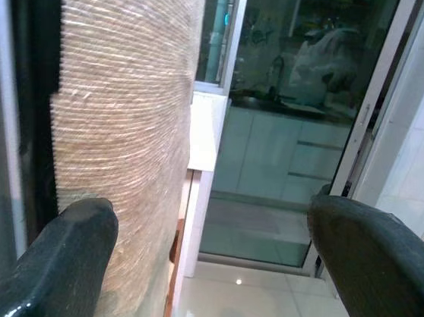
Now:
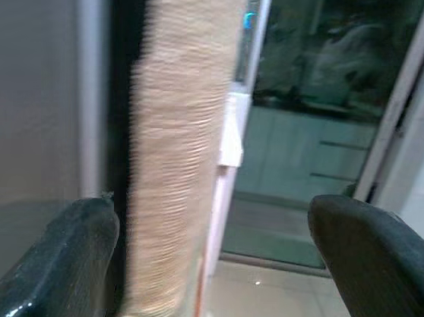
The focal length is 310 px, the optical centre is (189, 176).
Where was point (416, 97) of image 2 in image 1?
[387, 100]
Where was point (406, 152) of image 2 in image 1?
[378, 152]
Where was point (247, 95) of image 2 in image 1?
[223, 97]
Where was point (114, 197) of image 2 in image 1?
hidden
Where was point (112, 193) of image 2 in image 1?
hidden
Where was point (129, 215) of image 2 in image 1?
hidden
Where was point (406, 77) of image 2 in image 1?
[378, 80]
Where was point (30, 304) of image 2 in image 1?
on the gripper
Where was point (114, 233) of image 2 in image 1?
on the gripper
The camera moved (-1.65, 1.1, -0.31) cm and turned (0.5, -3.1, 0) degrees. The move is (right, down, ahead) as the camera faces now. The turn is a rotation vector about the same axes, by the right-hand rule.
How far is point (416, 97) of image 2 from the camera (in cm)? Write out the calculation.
In image 1: (387, 100)
Lens distortion: small
Corrected for the turn = (387, 100) rotated by (-0.5, 3.1, 0) degrees = (411, 100)
Shift in x = 411 - 416 = -5 px, too small to triangulate
Estimated depth ~ 111.5 cm
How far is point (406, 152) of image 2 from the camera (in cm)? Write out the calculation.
In image 1: (378, 152)
Lens distortion: small
Corrected for the turn = (378, 152) rotated by (-0.5, 3.1, 0) degrees = (402, 154)
Shift in x = 402 - 406 = -4 px, too small to triangulate
Estimated depth ~ 113.9 cm
